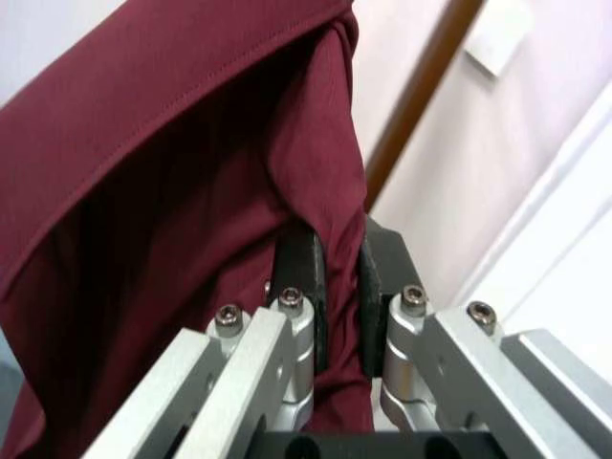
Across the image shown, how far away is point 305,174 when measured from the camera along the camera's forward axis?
122 millimetres

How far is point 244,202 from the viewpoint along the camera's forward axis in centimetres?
14.3

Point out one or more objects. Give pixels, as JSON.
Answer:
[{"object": "shirt", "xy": [191, 190]}, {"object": "rack", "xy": [420, 105]}]

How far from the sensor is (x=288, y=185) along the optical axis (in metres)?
0.128

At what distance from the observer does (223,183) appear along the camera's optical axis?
0.144m

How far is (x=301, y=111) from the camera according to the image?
4.83 inches

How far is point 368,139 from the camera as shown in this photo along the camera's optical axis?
2.245 feet

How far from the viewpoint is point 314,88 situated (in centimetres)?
12.0

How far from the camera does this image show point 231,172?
0.472ft

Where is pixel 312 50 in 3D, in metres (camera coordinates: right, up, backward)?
(0.003, 0.053, -0.122)

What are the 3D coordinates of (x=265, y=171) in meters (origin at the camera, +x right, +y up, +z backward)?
(-0.017, 0.020, -0.142)
